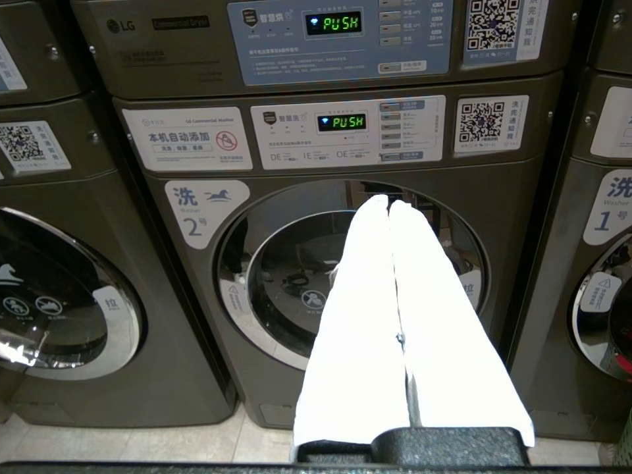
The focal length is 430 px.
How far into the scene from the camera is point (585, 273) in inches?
29.73

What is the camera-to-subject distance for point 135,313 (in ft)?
3.165

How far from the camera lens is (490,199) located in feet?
2.318

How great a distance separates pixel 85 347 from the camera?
1.063m

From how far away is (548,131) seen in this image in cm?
64.7

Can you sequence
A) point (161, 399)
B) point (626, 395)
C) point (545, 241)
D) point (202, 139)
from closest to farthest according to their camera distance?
1. point (202, 139)
2. point (545, 241)
3. point (626, 395)
4. point (161, 399)

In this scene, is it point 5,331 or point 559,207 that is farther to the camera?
point 5,331

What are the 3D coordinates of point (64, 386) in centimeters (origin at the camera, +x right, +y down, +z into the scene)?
(-66.6, 40.0, 120.0)

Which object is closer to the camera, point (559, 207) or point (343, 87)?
point (343, 87)

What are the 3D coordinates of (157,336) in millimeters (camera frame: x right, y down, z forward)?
(-367, 231, 1040)

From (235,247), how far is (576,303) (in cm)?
66.1

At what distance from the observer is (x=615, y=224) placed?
677mm

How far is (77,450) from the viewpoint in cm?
131.7

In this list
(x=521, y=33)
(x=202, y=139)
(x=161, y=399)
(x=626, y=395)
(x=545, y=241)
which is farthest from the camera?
(x=161, y=399)

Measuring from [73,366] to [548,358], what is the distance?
3.637 ft

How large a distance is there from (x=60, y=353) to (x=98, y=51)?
0.767 m

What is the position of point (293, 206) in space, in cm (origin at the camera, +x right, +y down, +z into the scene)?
(-3.8, -5.2, 75.2)

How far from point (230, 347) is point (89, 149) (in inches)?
20.52

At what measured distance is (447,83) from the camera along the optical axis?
587mm

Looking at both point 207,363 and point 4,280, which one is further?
point 207,363

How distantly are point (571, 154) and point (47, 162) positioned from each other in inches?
33.32

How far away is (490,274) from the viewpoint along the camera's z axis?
81.8cm

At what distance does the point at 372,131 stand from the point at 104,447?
1242mm
